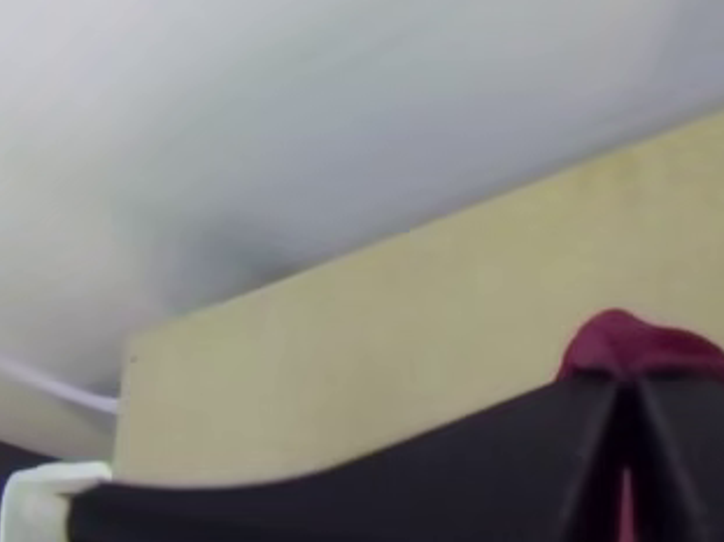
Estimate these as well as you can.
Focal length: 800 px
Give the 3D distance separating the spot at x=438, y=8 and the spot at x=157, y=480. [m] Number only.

0.506

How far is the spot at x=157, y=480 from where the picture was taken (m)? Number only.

0.734

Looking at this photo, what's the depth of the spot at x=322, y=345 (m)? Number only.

0.605

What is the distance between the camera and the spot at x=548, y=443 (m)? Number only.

0.068

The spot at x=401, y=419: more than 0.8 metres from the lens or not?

no

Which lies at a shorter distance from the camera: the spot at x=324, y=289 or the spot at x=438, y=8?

spot at x=438, y=8

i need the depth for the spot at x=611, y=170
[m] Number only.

0.457

